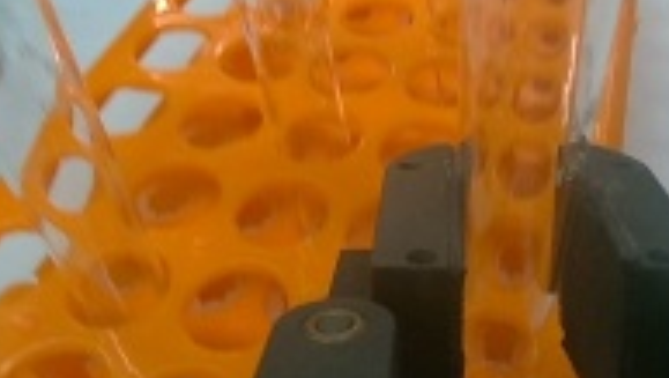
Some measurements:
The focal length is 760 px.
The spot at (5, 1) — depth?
Seen from the camera, the spot at (5, 1) lies at a depth of 9.9 centimetres.

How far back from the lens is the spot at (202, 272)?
The camera sees the spot at (202, 272) at a depth of 14.0 centimetres.

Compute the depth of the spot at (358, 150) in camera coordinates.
Seen from the camera, the spot at (358, 150) lies at a depth of 15.8 centimetres.

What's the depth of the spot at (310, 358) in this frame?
From the lens, the spot at (310, 358) is about 7.0 centimetres away.

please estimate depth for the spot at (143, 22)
The spot at (143, 22) sits 20.0 centimetres from the camera.

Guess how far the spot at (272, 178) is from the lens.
The camera is separated from the spot at (272, 178) by 15.4 centimetres.

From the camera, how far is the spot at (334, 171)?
The distance between the camera and the spot at (334, 171) comes out to 15.4 centimetres.

